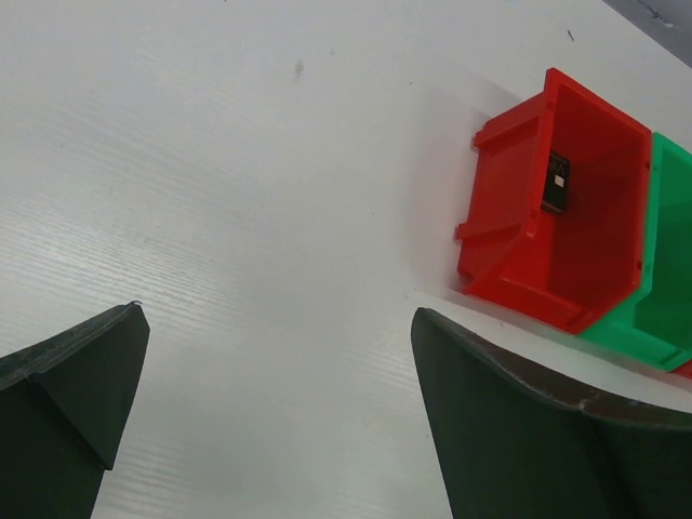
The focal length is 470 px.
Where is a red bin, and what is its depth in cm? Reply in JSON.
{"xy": [550, 233], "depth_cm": 43.5}
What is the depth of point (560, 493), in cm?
6.6
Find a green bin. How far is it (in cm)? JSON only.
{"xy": [671, 319], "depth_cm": 43.3}
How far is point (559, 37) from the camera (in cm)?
47.8
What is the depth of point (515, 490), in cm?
7.9
